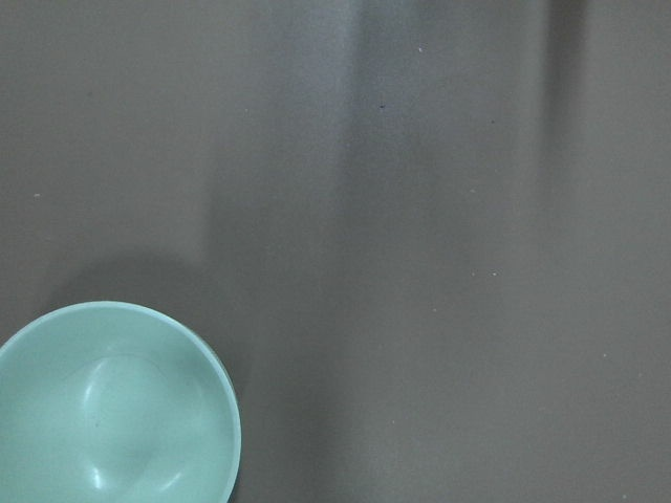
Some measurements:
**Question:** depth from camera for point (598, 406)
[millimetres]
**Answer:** approx. 292 millimetres

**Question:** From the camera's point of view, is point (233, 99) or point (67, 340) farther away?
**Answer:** point (233, 99)

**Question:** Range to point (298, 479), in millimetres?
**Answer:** approx. 288 millimetres

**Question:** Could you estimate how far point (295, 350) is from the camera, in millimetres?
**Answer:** approx. 294 millimetres

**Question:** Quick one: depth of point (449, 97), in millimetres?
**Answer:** approx. 305 millimetres

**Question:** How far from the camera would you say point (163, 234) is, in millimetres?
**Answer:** approx. 298 millimetres

